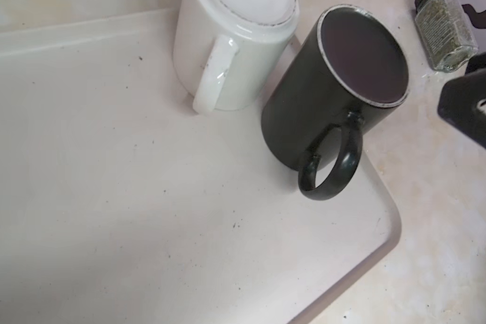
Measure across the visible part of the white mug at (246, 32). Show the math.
True size ≈ 7.9 cm
Edge pixels: (178, 17), (287, 41)
Size in pixels = √((287 - 178)² + (41 - 17)²) = 112 px
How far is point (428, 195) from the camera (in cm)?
34.9
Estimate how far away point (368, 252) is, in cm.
28.9
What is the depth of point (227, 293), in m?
0.229
